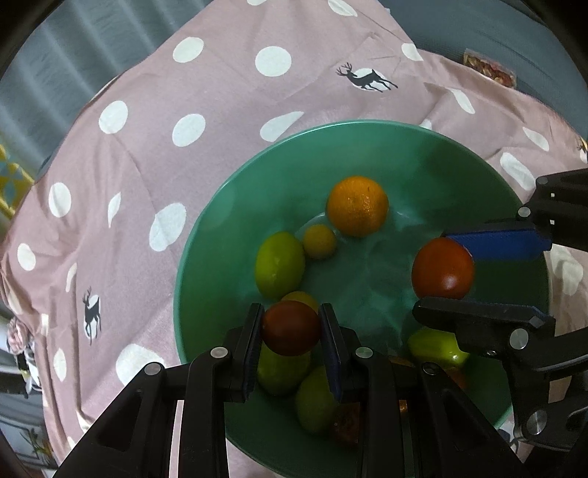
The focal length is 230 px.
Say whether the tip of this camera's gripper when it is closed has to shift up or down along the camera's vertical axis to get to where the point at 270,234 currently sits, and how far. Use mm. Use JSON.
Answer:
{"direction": "up", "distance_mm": 47}

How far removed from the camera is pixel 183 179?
11.12 inches

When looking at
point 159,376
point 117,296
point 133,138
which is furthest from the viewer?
point 133,138

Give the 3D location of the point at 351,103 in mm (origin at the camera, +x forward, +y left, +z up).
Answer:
(269, -86, 214)

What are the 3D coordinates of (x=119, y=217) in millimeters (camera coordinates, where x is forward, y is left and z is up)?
(294, 288, 56)

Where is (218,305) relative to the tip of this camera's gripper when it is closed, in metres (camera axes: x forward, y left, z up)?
(0.006, 0.047, 0.000)

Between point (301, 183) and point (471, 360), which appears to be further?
point (301, 183)

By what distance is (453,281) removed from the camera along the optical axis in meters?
0.074

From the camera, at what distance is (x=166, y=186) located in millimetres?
288

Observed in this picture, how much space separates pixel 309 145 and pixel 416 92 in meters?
0.307

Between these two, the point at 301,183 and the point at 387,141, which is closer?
the point at 387,141

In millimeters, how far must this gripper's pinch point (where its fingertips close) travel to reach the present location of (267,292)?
33

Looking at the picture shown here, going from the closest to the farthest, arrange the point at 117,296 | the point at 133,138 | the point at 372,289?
the point at 372,289 < the point at 117,296 < the point at 133,138

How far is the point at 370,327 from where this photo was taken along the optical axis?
147 mm

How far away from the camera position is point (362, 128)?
0.132m

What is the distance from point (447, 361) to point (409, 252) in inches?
3.55

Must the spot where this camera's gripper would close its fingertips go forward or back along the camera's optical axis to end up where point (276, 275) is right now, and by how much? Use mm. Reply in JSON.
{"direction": "forward", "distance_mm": 23}

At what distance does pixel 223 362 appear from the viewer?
72mm

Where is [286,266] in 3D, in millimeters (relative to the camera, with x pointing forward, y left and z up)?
(155, 4, -10)

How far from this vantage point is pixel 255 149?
267mm

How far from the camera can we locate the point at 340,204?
15.4 centimetres

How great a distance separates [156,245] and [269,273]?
178mm

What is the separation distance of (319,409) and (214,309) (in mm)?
86

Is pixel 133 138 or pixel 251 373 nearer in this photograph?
pixel 251 373

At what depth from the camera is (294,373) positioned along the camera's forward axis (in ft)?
0.400

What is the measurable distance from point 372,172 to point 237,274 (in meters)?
0.125
